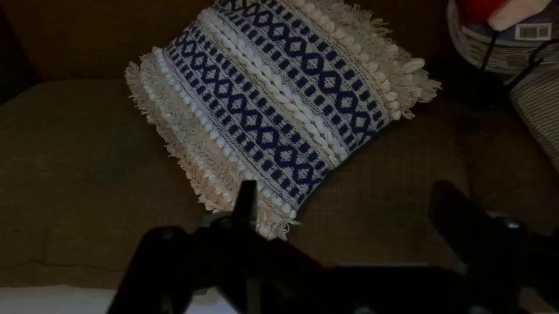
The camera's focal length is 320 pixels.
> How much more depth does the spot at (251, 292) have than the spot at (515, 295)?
22 mm
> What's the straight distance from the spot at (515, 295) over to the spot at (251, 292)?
68 mm
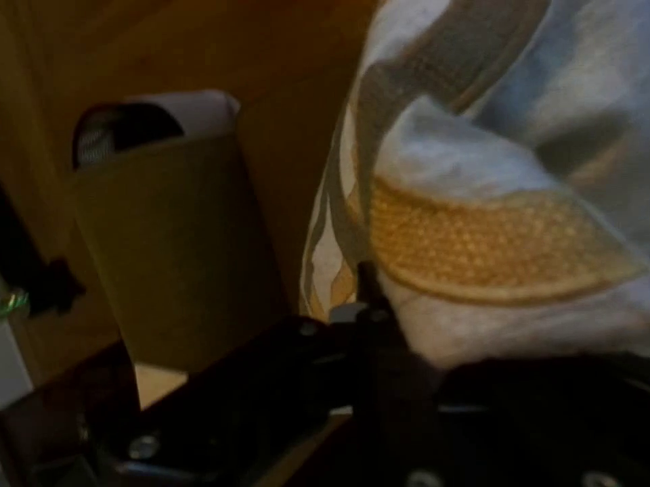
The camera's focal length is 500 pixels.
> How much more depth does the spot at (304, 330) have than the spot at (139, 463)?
41 mm
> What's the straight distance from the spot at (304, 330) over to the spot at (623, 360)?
70 mm
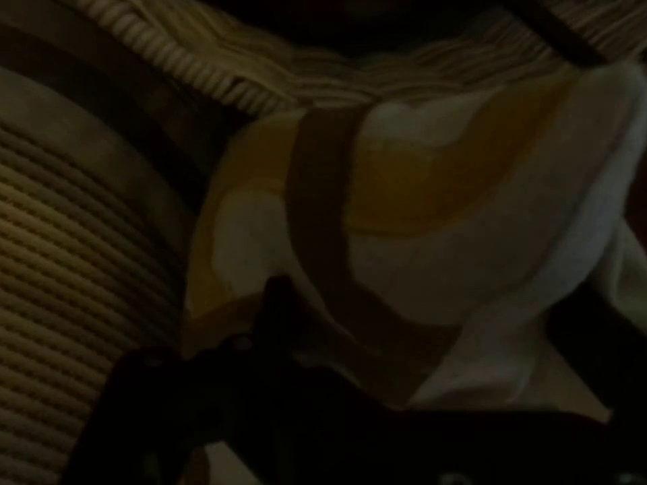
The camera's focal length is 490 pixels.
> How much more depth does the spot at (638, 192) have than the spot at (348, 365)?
1057 mm
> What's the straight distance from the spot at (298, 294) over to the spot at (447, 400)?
55 mm
